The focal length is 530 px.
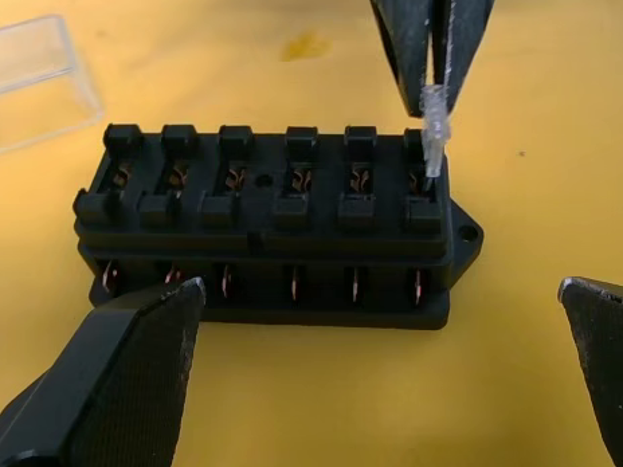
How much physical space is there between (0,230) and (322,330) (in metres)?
0.100

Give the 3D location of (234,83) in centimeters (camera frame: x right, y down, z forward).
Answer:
(-2.6, -5.1, 18.3)

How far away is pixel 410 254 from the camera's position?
113mm

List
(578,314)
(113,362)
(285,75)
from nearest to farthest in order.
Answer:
(113,362) < (578,314) < (285,75)

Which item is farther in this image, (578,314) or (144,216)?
(144,216)

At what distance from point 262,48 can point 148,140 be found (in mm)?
78

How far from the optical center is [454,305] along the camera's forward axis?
5.01 inches

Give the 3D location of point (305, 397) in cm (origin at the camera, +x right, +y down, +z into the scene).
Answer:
(-0.1, 3.7, 11.6)

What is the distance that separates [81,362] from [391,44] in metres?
0.082

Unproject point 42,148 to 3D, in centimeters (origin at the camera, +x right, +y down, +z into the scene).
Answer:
(-8.6, -2.7, 17.2)

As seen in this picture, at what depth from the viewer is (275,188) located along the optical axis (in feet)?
0.400

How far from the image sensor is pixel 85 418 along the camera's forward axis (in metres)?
0.059

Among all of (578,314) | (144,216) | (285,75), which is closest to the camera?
(578,314)

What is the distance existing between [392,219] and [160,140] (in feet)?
0.194

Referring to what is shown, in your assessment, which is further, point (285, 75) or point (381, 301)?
point (285, 75)

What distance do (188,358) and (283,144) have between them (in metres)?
0.057

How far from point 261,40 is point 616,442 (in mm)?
170

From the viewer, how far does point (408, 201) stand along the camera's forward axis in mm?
111

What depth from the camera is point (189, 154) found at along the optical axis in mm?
129

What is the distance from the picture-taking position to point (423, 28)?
4.06 inches

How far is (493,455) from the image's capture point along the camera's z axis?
0.103m

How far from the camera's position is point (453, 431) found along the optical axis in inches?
4.25

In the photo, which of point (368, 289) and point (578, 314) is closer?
point (578, 314)
